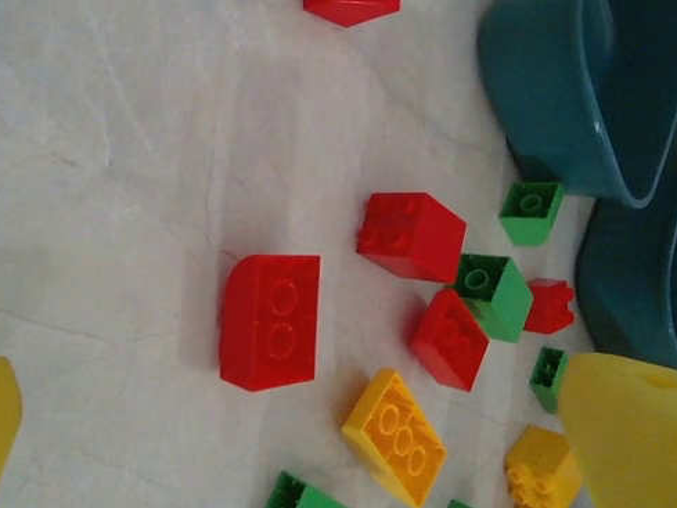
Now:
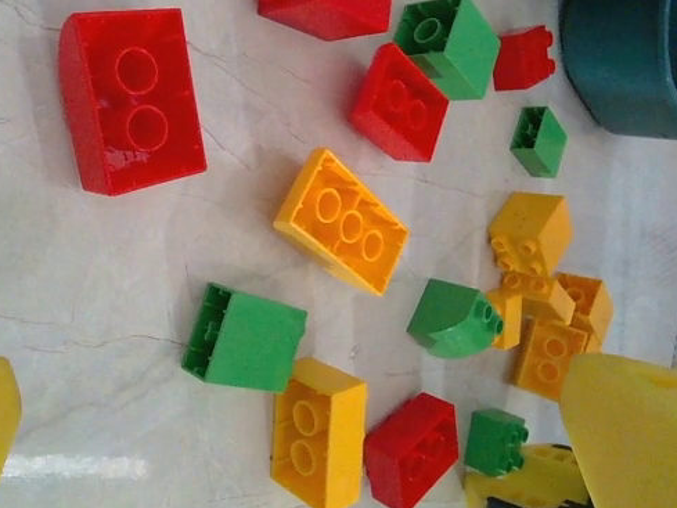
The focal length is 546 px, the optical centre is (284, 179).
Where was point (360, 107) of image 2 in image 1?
[420, 337]
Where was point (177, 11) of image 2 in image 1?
[318, 258]
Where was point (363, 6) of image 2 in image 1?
[439, 265]
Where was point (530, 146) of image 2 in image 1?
[548, 384]
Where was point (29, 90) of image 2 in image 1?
[200, 295]
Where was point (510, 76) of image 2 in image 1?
[535, 321]
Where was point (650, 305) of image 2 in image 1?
out of view
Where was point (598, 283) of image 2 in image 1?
out of view
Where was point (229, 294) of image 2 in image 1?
[302, 485]
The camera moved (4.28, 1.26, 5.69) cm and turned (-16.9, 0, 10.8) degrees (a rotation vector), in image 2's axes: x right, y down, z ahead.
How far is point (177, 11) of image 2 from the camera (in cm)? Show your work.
Same point in image 1: (318, 258)
Lens distortion: small
With the camera's turn undone = (318, 258) rotated by (16.9, 0, -10.8) degrees = (317, 89)
Disparity in x = 317 - 177 = 140 px
Pixels from centre = 317 - 284 = 33 px
Depth = (focal length · move right - pixels from centre · move ahead) / disparity = (546 · 4.28 - 33 · 5.69) / 140 = (2336.88 - 187.77) / 140 = 2149.11 / 140 = 15.4 cm
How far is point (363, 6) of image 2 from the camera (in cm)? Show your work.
Same point in image 1: (439, 265)
Lens distortion: small
With the camera's turn undone = (439, 265) rotated by (16.9, 0, -10.8) degrees = (438, 73)
Disparity in x = 438 - 363 = 75 px
Pixels from centre = 438 - 284 = 154 px
Depth = (focal length · move right - pixels from centre · move ahead) / disparity = (546 · 4.28 - 154 · 5.69) / 75 = (2336.88 - 876.26) / 75 = 1460.62 / 75 = 19.5 cm
